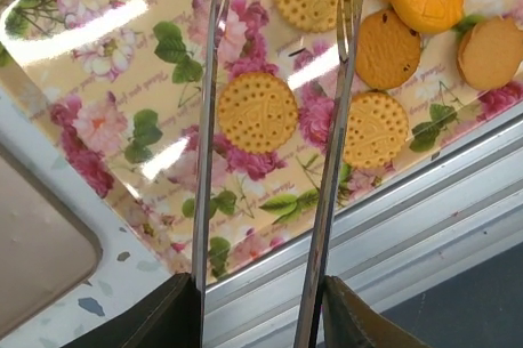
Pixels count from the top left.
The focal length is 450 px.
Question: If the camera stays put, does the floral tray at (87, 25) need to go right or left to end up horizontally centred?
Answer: right

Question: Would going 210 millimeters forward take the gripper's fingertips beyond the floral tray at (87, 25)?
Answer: Yes

